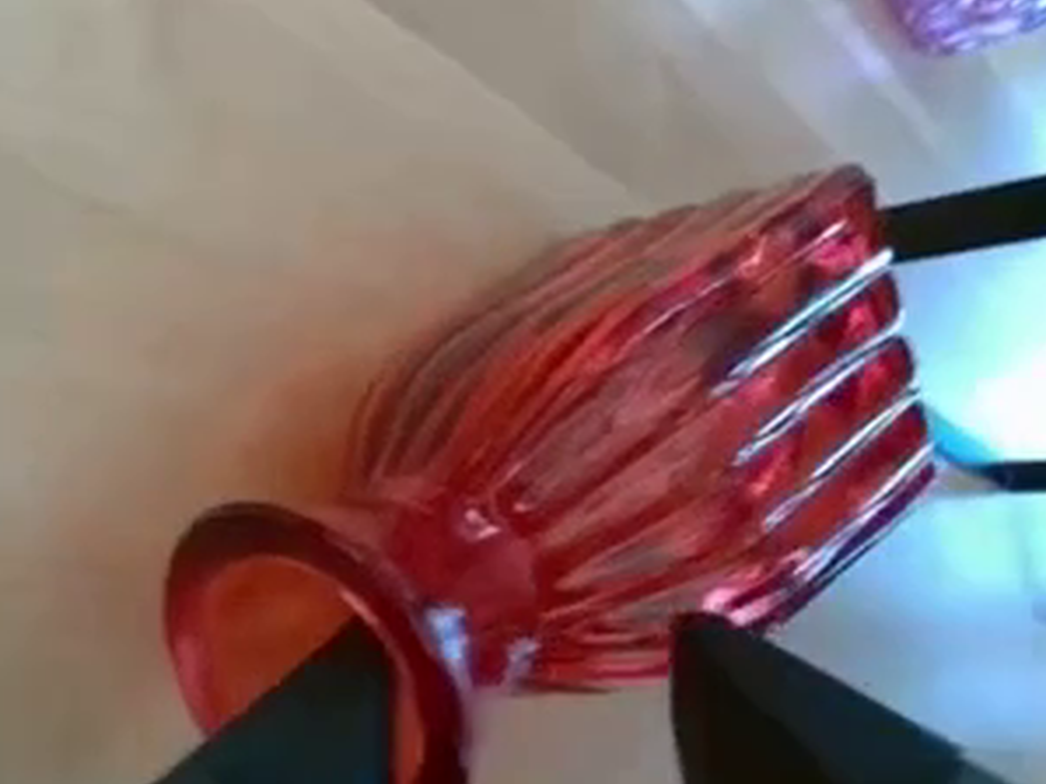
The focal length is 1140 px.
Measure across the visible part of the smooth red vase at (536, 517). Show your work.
True size ≈ 10.5 cm
Edge pixels: (207, 728), (894, 289)
Size in pixels = √((894 − 207)² + (728 − 289)²) = 815 px
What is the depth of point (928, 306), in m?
0.335
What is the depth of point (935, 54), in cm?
35.3
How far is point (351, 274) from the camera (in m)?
0.157
